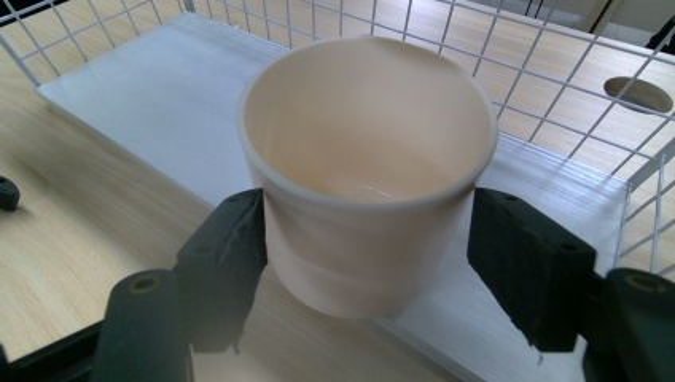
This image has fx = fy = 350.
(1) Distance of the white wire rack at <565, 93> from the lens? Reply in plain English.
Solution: From the viewpoint of this photo, the white wire rack at <565, 93> is 29.1 centimeters away.
